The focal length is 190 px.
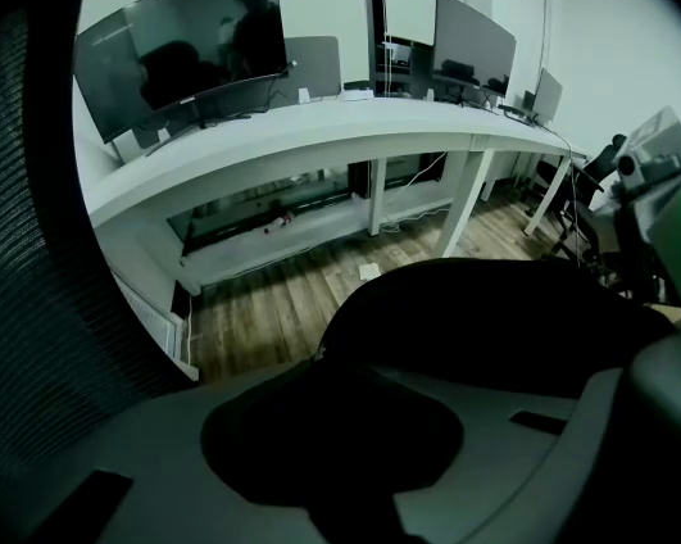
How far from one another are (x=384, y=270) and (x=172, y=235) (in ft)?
4.58

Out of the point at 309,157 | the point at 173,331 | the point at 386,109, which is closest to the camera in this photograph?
the point at 309,157

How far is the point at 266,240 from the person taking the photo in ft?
3.93

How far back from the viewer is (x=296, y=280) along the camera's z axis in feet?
3.46

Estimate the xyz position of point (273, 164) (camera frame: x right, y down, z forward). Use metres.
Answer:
(-0.095, -0.156, 0.250)

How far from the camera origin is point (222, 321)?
2.944 feet

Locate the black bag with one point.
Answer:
[493,313]

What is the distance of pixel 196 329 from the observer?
0.87 meters

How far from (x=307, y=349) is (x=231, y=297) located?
1.772 feet

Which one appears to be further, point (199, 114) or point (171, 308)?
point (171, 308)

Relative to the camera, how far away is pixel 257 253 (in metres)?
1.13

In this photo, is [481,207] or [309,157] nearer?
[309,157]

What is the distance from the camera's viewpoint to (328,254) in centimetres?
117.3

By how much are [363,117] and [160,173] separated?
0.30m

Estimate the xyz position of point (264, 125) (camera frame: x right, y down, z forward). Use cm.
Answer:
(-13.1, -26.2, 27.9)

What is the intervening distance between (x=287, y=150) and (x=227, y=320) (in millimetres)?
943

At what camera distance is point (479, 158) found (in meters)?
0.44

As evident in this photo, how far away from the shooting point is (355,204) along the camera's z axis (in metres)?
1.43
